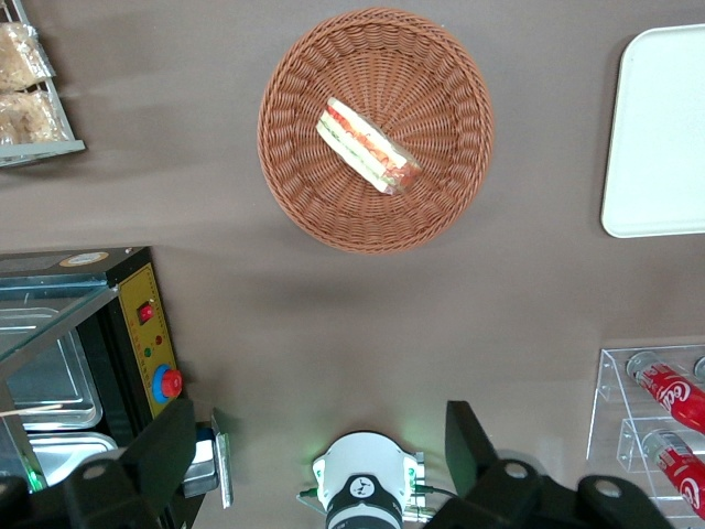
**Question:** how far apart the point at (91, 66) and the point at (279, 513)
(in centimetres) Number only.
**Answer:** 82.0

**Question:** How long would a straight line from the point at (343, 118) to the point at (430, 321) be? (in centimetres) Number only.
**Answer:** 33.6

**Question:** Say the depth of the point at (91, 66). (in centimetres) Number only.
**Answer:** 56.2

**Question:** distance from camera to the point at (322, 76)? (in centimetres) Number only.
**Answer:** 54.8

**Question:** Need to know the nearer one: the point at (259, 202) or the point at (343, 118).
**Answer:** point at (343, 118)

